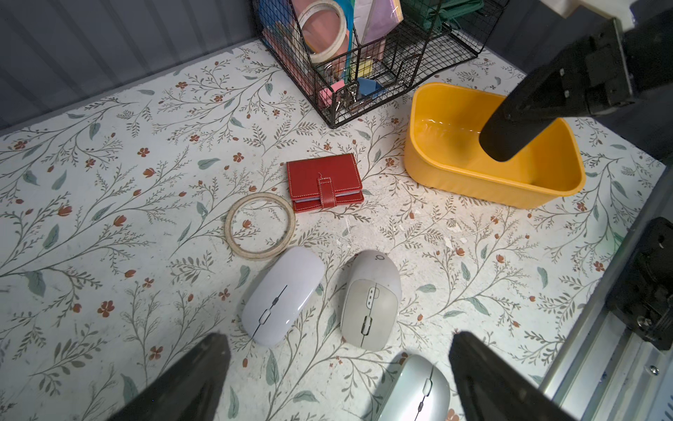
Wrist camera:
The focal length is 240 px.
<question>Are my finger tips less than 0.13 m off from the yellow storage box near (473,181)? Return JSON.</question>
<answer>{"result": false}</answer>
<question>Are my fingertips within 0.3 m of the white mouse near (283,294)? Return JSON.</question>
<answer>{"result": true}</answer>
